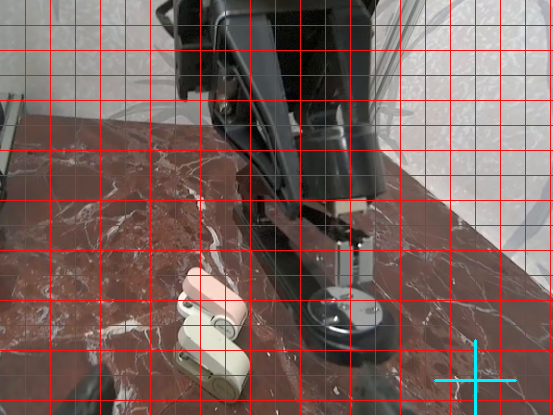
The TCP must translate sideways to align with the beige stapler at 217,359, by 0.007 m to the left.
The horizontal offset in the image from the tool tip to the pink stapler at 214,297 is 0.011 m to the left.
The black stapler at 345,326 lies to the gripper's right.
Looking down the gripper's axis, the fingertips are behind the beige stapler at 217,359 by 0.139 m.
